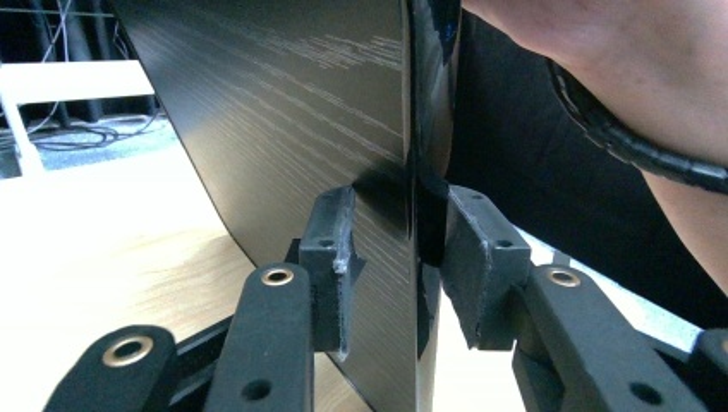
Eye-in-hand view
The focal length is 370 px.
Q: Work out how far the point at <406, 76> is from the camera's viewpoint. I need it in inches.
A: ~3.0 in
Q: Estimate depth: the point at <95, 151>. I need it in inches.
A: ~66.4 in
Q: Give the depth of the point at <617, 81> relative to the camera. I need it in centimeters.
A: ~15.3 cm
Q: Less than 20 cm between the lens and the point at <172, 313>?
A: nope
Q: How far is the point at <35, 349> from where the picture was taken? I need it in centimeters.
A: ~27.5 cm
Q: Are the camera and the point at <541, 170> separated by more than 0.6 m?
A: yep
